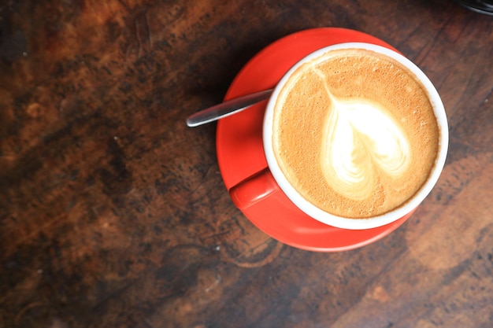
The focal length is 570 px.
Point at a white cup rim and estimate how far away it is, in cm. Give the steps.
Location: (376, 219)
Opposite edges: (290, 198), (435, 88)
Size in pixels = sqrt((435 - 290)^2 + (198 - 88)^2) = 182 px
True size ≈ 10.4 cm
Distance = focal length * true size / size in pixels = 570 * 10.4 / 182 = 32.6 cm
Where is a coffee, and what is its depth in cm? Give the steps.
Location: (355, 132)
Opposite edges: (306, 63), (404, 203)
Size in pixels = sqrt((404 - 306)^2 + (203 - 63)^2) = 171 px
True size ≈ 9.9 cm
Distance = focal length * true size / size in pixels = 570 * 9.9 / 171 = 33.0 cm
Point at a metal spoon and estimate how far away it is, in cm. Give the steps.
Location: (227, 108)
Opposite edges: (187, 123), (272, 91)
Size in pixels = sqrt((272 - 187)^2 + (123 - 91)^2) = 91 px
True size ≈ 5.7 cm
Distance = focal length * true size / size in pixels = 570 * 5.7 / 91 = 35.7 cm
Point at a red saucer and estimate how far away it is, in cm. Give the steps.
Location: (251, 147)
Opposite edges: (270, 45), (297, 246)
Size in pixels = sqrt((297 - 270)^2 + (246 - 45)^2) = 203 px
True size ≈ 13.3 cm
Distance = focal length * true size / size in pixels = 570 * 13.3 / 203 = 37.3 cm
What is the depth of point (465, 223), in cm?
40.4
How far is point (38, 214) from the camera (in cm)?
39.3
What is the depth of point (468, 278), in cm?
40.6
